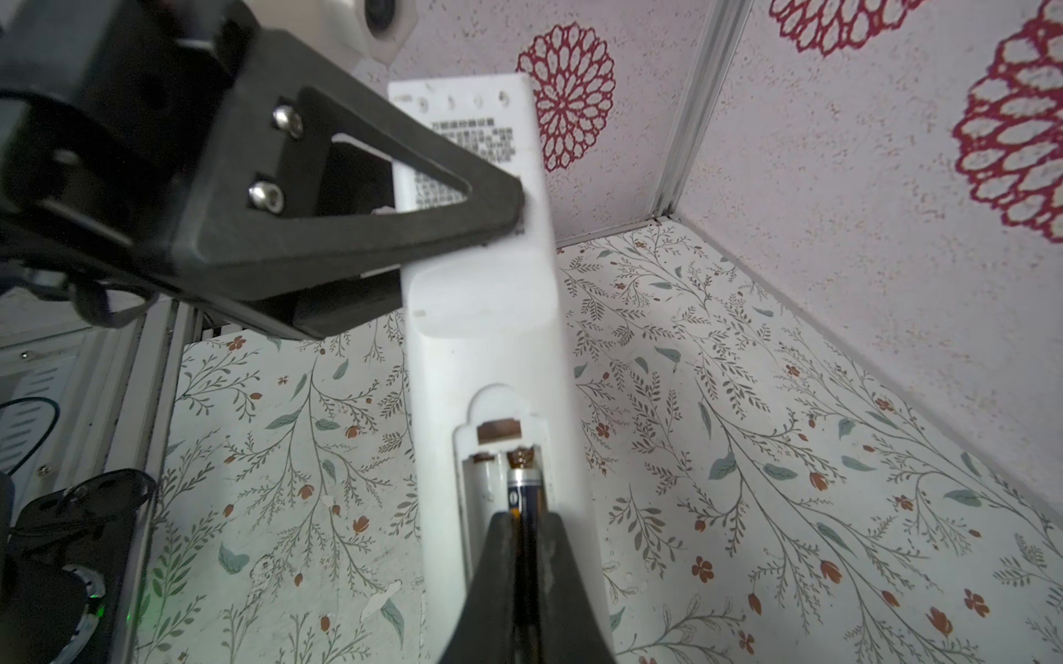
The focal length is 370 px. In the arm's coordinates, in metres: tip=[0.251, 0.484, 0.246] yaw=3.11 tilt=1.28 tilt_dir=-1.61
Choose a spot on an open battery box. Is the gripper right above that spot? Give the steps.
Open battery box: pixel (499, 430)
Where the gripper would land: (510, 662)
Gap right in the picture ≈ -0.007 m
Gap up in the picture ≈ 0.020 m
Picture right, in the arm's axes = (cos(yaw), sin(yaw)) = (cos(3.11), sin(3.11)) = (-1.000, 0.032)
Picture up, in the arm's axes = (-sin(yaw), cos(yaw)) = (-0.032, -1.000)
Move = gap right × picture right + gap up × picture up = -0.007 × (-1.000, 0.032) + 0.020 × (-0.032, -1.000) = (0.006, -0.020) m
Goal = tip + move = (0.251, 0.484) + (0.006, -0.020) = (0.257, 0.464) m
Distance to move = √(0.006² + (-0.020)²) = 0.021 m
Lined up (within 0.02 m)? 0.021 ≥ 0.02, so no
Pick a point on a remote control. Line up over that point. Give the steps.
Remote control: pixel (478, 328)
Where the gripper would land: (510, 662)
Gap right in the picture ≈ -0.013 m
Gap up in the picture ≈ 0.041 m
Picture right, in the arm's axes = (cos(yaw), sin(yaw)) = (cos(3.11), sin(3.11)) = (-1.000, 0.032)
Picture up, in the arm's axes = (-sin(yaw), cos(yaw)) = (-0.032, -1.000)
Move = gap right × picture right + gap up × picture up = -0.013 × (-1.000, 0.032) + 0.041 × (-0.032, -1.000) = (0.012, -0.041) m
Goal = tip + move = (0.251, 0.484) + (0.012, -0.041) = (0.263, 0.443) m
Distance to move = √(0.012² + (-0.041)²) = 0.043 m
Lined up before moving (within 0.02 m)? 0.043 ≥ 0.02, so no
